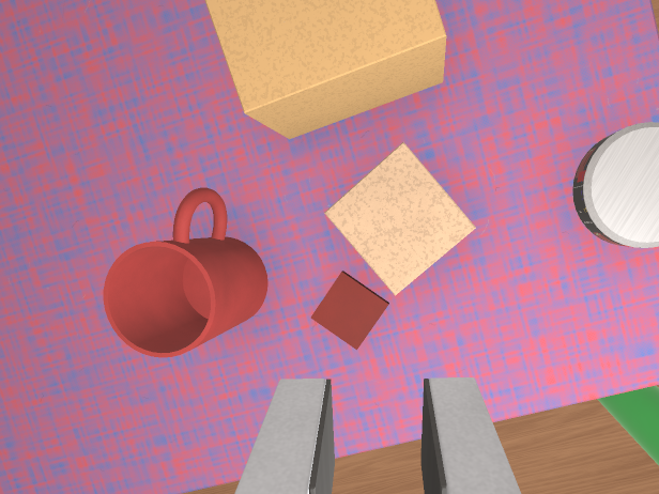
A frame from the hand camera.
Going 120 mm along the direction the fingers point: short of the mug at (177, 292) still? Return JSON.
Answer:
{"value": true}
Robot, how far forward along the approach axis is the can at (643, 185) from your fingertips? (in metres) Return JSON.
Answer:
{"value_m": 0.249}
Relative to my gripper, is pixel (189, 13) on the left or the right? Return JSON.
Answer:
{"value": "left"}
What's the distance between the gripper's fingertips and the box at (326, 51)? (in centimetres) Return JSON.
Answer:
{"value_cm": 24.6}
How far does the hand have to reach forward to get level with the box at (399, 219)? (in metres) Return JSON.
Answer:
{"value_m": 0.259}
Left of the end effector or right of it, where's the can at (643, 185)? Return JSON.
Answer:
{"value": "right"}
